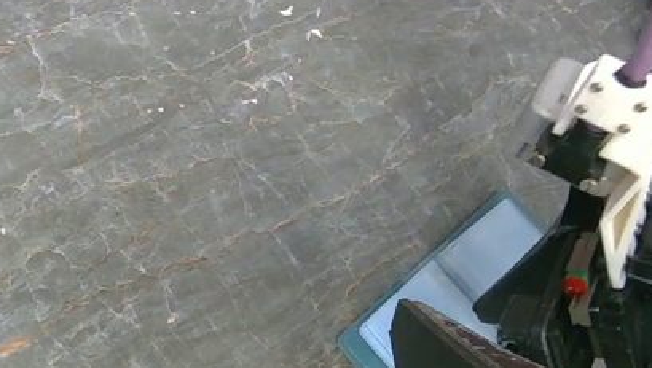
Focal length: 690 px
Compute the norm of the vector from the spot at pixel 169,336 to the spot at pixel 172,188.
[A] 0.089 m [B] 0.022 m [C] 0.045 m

[A]

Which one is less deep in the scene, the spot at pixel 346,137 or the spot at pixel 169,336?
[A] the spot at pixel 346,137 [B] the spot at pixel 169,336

[B]

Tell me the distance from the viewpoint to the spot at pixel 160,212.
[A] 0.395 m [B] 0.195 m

[A]

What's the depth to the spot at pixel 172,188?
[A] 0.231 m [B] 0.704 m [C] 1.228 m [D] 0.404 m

[D]

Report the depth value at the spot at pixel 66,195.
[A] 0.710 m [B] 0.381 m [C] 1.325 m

[B]

